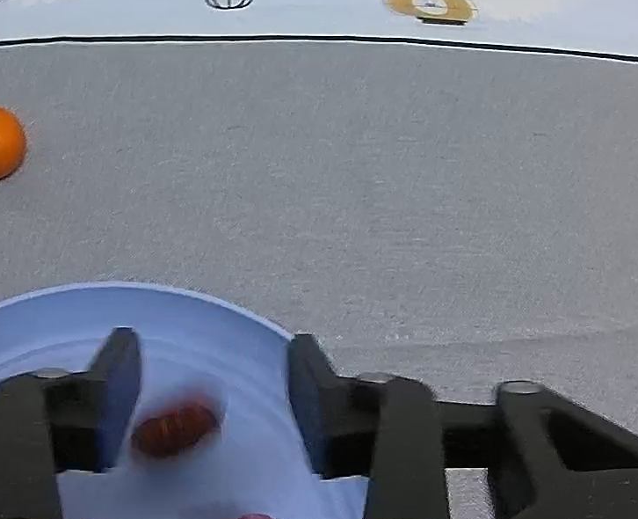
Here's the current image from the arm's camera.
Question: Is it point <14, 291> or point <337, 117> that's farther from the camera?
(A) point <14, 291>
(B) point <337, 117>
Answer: B

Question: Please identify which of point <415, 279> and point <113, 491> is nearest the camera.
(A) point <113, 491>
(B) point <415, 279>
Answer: A

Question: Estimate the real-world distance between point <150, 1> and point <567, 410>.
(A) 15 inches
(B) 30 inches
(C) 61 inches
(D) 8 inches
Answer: A

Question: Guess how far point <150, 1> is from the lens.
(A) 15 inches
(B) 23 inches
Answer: A

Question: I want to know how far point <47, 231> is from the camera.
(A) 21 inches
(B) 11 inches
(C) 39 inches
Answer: B

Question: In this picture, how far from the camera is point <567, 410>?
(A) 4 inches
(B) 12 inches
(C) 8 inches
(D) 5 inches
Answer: A

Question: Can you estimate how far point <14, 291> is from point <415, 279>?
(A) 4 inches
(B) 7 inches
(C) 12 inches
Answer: B

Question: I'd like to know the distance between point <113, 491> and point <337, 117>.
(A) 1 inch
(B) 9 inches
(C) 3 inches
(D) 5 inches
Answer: B

